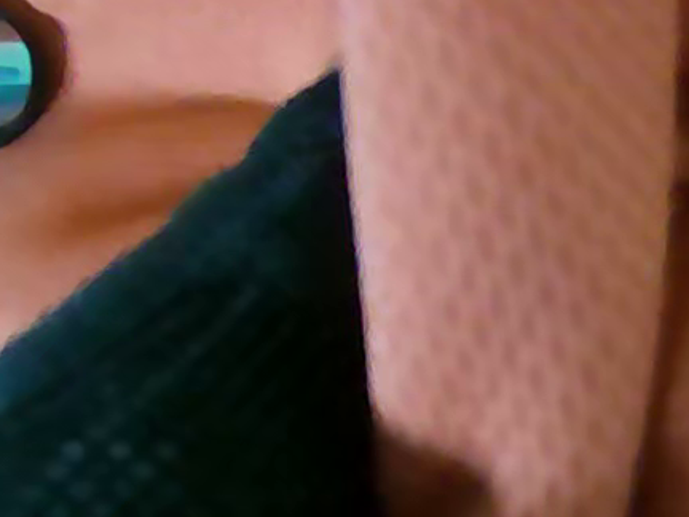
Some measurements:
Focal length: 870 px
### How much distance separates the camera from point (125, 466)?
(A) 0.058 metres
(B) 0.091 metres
A

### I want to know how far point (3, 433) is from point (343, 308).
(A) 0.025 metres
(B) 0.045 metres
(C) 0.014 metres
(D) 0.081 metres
A

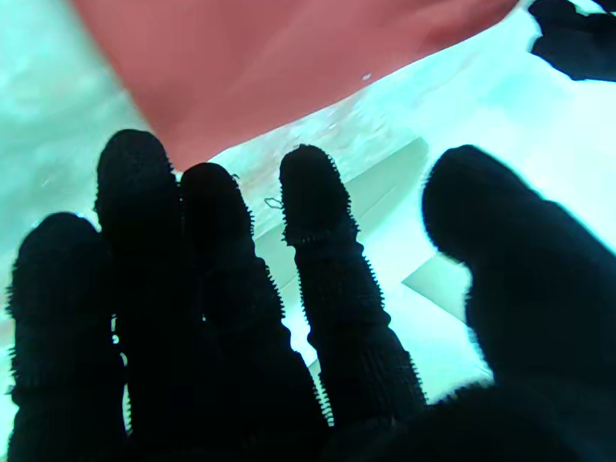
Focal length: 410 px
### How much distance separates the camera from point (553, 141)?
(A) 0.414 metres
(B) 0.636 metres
B

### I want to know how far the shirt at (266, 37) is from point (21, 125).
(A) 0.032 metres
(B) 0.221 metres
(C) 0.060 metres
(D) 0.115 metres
D

